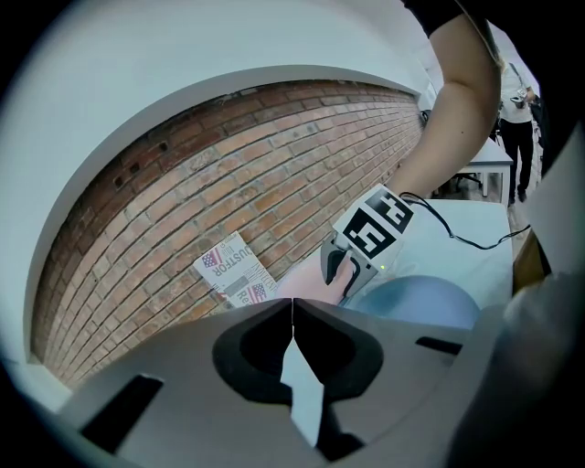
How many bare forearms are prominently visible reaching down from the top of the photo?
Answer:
One bare forearm is prominently visible reaching down from the top.
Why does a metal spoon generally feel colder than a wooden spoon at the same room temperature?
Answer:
Metal conducts heat away from the hand more quickly than wood does.
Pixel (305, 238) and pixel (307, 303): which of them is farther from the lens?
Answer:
pixel (305, 238)
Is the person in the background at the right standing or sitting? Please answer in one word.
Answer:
Standing
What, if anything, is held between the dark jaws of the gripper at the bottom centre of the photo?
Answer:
Nothing is visibly held between the dark jaws of the gripper.
